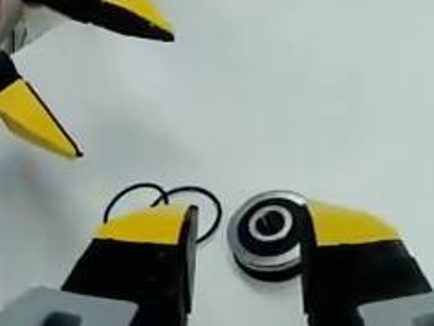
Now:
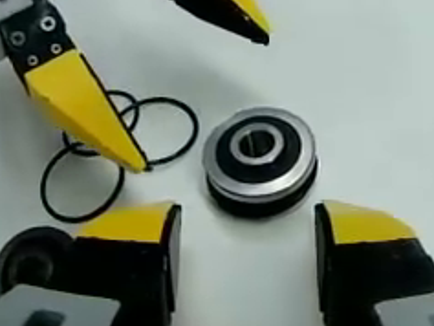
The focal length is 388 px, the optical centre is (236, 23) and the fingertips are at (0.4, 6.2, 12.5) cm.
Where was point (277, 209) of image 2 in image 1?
[291, 274]
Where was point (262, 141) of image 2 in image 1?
[275, 220]
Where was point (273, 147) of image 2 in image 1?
[284, 225]
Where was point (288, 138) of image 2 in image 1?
[295, 215]
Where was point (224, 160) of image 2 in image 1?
[245, 238]
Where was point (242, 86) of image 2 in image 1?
[249, 161]
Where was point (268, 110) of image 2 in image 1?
[277, 192]
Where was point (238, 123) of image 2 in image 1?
[254, 206]
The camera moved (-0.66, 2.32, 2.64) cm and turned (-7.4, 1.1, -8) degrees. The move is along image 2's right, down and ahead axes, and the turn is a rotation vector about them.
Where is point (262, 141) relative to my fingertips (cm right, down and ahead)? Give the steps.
In image 1: (275, 220)
Lens distortion: too large to triangulate
Depth by eye ≈ 13.6 cm
Right of the camera ≈ 1.0 cm
Down from the camera ≈ 4.3 cm
From the fingertips = (right, down, depth) − fingertips = (1.0, 4.3, 13.6) − (0.4, 6.2, 12.5) = (0.6, -1.9, 1.1) cm
If I closed now, would that point be between the fingertips? no
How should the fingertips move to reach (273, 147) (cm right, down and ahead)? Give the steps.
In image 1: (284, 225)
Lens distortion: large, but it mostly cancels out here
Corrected for the turn = (284, 225) rotated by (7.4, -1.1, 8) degrees = (250, 169)
Disparity in x = 250 − 273 = -23 px
Pixels from centre = 250 − 236 = 14 px
Depth = (focal length × move right − pixels from centre × move ahead) / disparity = (388 × (-0.66) − 14 × 2.64) / (-23) = (-256.08 − 36.96) / (-23) = -293.04 / (-23) = 12.7 cm
Right of the camera ≈ 1.3 cm
Down from the camera ≈ 4.2 cm
From the fingertips = (right, down, depth) − fingertips = (1.3, 4.2, 12.7) − (0.4, 6.2, 12.5) = (0.9, -2.0, 0.2) cm
If I closed now, would that point be between the fingertips? no
